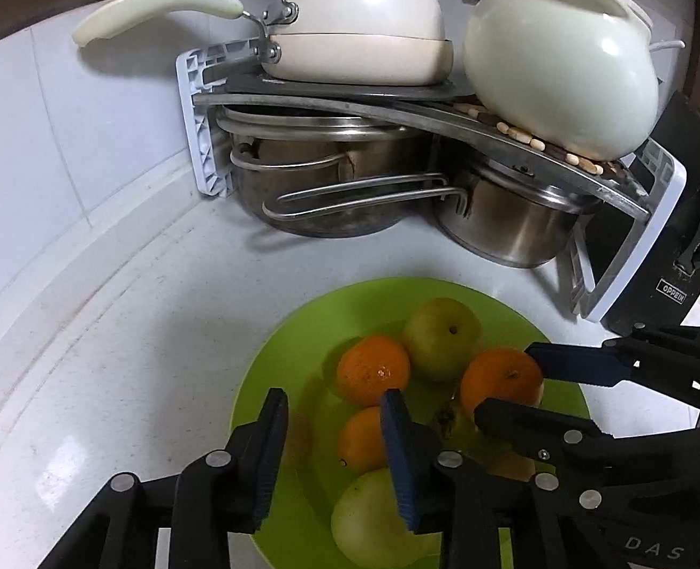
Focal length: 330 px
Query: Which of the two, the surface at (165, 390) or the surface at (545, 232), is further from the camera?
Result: The surface at (545, 232)
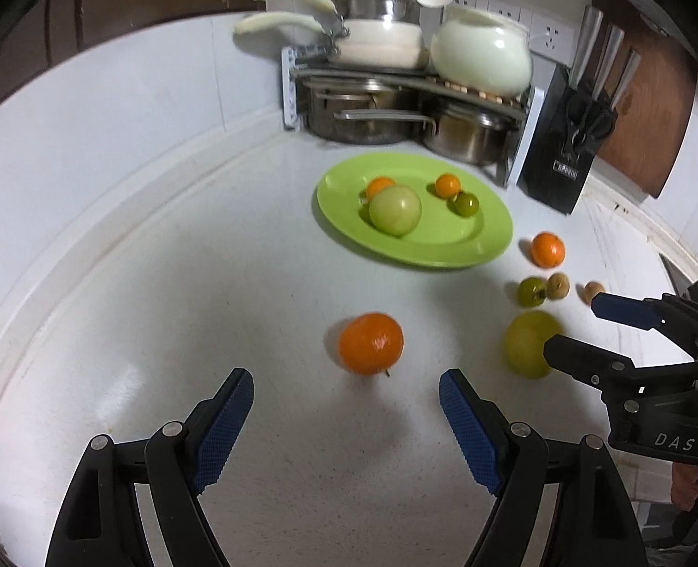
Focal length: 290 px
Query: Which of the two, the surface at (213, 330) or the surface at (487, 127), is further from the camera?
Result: The surface at (487, 127)
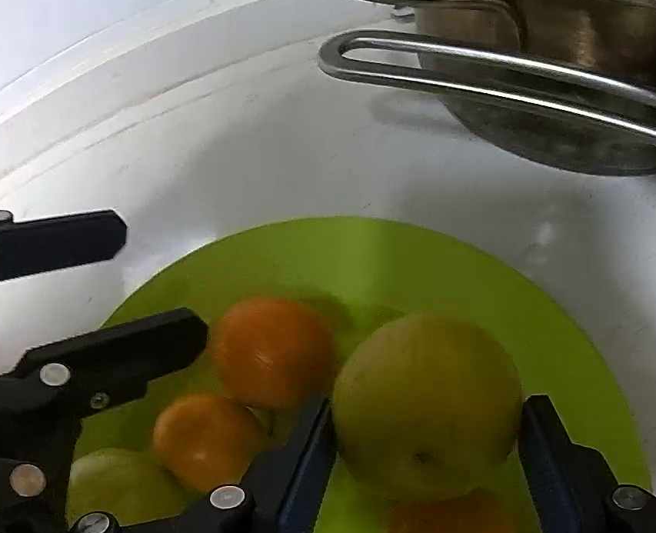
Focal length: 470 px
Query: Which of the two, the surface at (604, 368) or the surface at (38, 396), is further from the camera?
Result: The surface at (604, 368)
